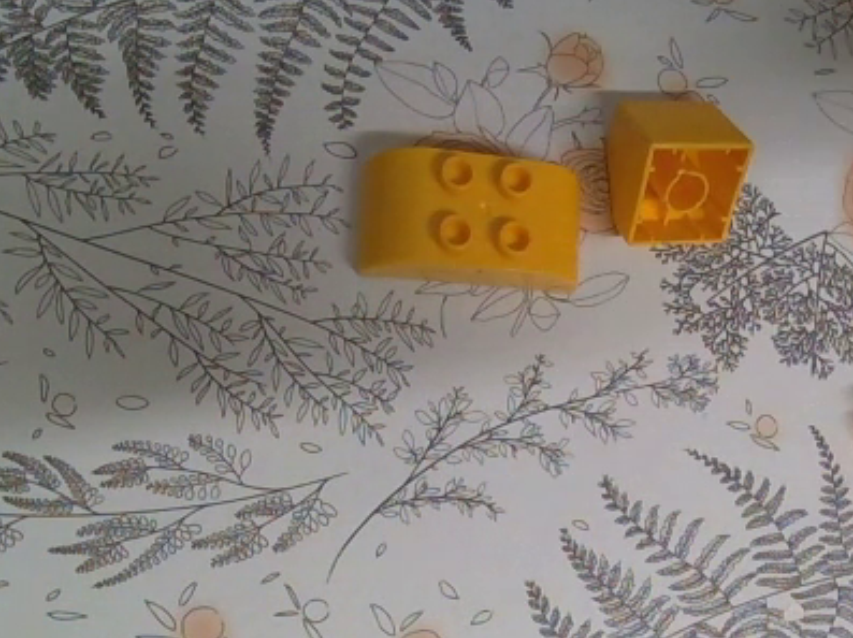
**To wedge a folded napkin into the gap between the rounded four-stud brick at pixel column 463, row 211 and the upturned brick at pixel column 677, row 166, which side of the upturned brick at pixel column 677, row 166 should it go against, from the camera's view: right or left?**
Left

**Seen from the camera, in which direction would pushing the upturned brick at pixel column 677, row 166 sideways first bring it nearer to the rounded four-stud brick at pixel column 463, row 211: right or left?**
Left

